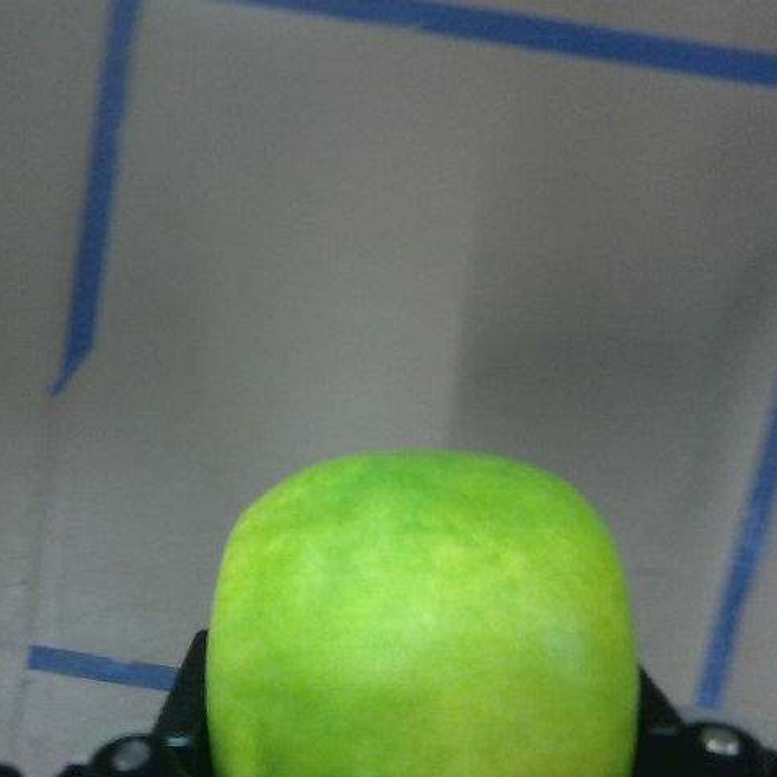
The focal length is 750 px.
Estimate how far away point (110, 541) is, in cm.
27.3
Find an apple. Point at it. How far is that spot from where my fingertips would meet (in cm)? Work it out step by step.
Where the fingertips would meet: pixel (400, 659), depth ~ 16.0 cm
Apple: pixel (423, 619), depth ~ 12.0 cm
Forward = object depth - fingertip depth = 12.0 - 16.0 = -4.0 cm
Right of the fingertips ~ 0.1 cm
Down from the fingertips ~ -2.1 cm
Straight-line distance = sqrt(forward**2 + right**2 + down**2) = sqrt((-4.0)**2 + 0.1**2 + (-2.1)**2) = 4.5 cm
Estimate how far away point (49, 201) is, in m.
0.254
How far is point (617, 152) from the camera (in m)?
0.245
